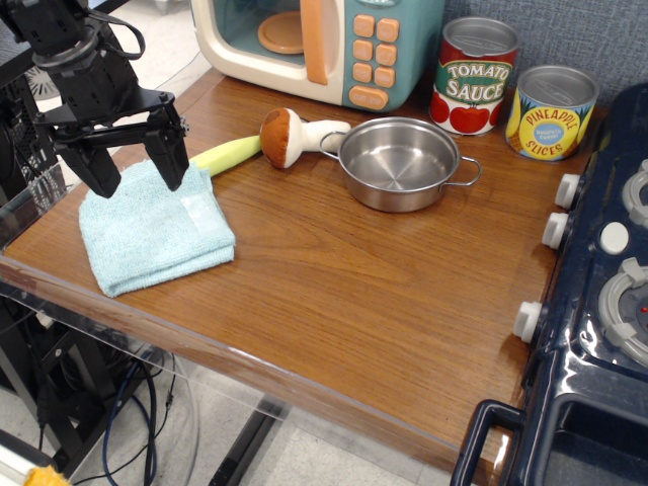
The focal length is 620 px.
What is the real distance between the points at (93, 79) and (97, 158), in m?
0.08
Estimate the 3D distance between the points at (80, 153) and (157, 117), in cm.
6.5
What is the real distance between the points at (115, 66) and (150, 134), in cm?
4.9
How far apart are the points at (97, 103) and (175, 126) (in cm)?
4.9
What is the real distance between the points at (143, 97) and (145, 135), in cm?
2.4
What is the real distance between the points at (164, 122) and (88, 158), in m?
0.07
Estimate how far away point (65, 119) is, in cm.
39.9
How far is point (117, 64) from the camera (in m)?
0.40
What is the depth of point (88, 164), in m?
0.42
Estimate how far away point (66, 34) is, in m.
0.35
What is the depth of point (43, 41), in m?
0.35
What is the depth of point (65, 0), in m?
0.35
